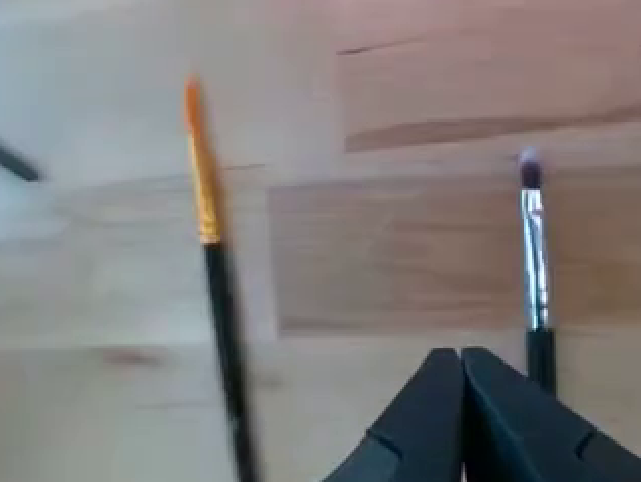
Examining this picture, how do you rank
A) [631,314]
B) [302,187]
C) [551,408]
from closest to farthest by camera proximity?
[551,408] < [631,314] < [302,187]

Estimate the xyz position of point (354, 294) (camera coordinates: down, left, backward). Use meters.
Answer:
(0.013, -0.009, -0.163)

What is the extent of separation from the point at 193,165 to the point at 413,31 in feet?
0.22

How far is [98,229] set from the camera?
0.625 feet

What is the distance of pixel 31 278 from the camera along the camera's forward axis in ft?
0.65

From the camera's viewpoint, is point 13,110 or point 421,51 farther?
point 13,110

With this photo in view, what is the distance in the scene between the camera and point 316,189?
0.546ft

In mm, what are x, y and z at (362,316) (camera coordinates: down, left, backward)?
(19, -11, -162)

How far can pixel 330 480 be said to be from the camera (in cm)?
6.2

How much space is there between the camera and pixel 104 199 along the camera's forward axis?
190 millimetres

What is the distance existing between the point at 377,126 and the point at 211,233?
0.170 ft

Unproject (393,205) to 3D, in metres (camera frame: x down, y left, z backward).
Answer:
(-0.009, -0.018, -0.159)

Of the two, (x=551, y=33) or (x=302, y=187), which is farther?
(x=302, y=187)

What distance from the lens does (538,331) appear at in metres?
0.14

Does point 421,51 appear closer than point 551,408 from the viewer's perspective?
No

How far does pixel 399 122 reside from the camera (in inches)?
6.23

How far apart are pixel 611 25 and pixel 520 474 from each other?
113 millimetres

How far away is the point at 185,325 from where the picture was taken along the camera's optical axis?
0.593ft

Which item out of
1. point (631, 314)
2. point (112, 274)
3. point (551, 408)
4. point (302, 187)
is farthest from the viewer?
point (112, 274)

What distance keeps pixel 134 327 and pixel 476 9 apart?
0.12 m

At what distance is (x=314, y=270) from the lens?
0.17 m

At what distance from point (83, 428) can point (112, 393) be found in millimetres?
14

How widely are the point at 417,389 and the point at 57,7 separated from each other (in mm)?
162
